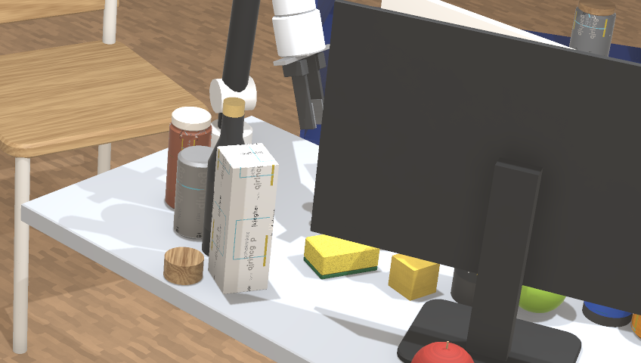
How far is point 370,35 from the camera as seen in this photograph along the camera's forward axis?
197.1cm

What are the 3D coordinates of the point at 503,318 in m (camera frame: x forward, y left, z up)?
(2.036, -0.233, -0.174)

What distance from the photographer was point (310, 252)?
88.32 inches

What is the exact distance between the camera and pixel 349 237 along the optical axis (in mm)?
2097

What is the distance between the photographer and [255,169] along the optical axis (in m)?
2.09

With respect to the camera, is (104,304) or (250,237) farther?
(104,304)

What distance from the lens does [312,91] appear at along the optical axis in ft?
7.42

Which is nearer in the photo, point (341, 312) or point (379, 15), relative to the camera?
point (379, 15)

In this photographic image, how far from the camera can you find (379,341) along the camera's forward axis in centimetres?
209.4

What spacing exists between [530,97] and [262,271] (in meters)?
0.47

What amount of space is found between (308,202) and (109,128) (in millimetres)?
747

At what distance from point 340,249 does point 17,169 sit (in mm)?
968

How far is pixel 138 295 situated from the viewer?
133.97 inches

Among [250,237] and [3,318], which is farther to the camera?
[3,318]

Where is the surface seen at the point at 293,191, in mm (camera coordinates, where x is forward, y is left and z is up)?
(2458, 41, -16)

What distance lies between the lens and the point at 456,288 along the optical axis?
220.0cm

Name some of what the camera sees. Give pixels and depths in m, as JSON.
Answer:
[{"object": "cylinder", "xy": [183, 265], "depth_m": 2.163}, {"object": "sponge", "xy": [339, 256], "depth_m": 2.219}]

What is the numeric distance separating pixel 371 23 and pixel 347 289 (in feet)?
1.38
